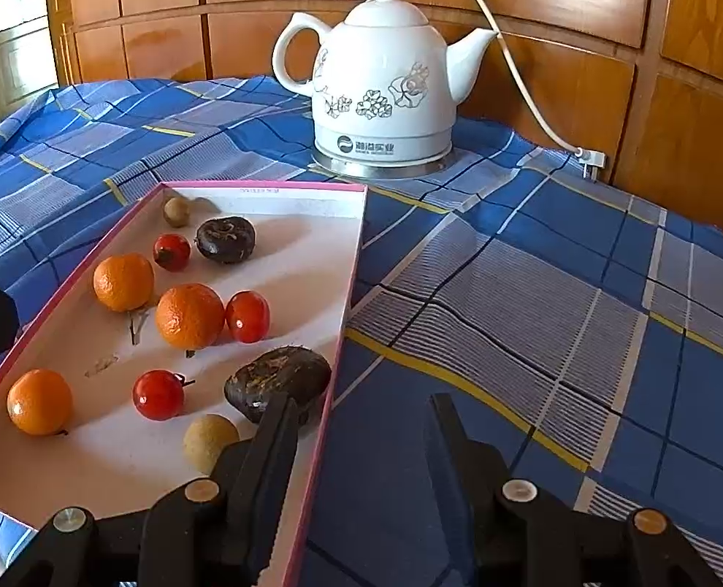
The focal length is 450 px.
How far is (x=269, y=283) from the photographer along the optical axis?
29.7 centimetres

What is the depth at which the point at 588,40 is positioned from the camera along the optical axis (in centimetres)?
40.7

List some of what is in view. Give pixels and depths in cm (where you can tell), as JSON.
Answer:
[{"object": "pink-rimmed tray", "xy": [347, 258]}, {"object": "white flowered kettle", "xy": [380, 98], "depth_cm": 37.9}, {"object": "cloth", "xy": [625, 331], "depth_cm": 27.3}]

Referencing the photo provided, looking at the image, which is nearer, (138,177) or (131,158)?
(138,177)

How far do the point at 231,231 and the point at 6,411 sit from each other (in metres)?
0.196

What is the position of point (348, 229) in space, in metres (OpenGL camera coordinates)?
(-0.010, 0.050, -0.349)

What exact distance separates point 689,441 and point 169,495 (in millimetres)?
270

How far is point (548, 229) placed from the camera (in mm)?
362

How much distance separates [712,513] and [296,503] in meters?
0.220

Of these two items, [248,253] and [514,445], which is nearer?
[514,445]

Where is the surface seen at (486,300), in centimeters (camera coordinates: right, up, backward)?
(8.2, -0.5, -28.8)

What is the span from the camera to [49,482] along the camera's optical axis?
6.75 inches

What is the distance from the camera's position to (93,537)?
60mm

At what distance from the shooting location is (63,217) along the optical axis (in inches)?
13.88

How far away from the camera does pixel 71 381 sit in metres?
0.223

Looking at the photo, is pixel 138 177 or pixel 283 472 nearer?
pixel 283 472

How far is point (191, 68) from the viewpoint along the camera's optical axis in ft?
2.693

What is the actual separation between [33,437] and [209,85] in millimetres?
709
